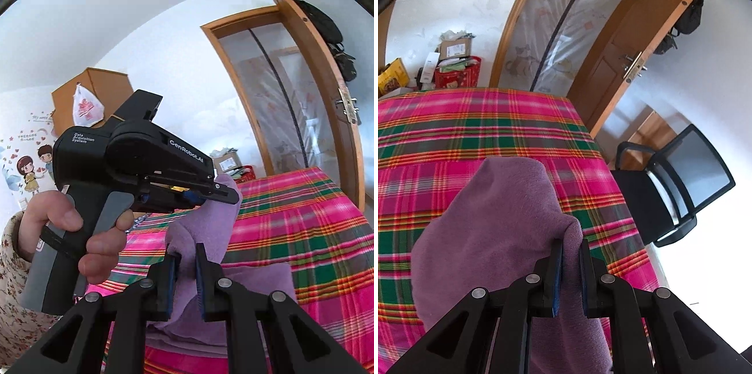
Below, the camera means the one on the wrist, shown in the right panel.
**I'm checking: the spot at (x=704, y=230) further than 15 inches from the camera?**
Yes

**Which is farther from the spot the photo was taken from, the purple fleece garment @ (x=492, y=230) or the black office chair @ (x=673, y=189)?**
The black office chair

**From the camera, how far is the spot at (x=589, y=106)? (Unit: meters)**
1.135 meters

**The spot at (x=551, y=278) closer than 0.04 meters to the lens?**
No

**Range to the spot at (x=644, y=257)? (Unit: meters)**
0.327 meters

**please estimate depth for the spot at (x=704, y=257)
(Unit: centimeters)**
78.6 centimeters

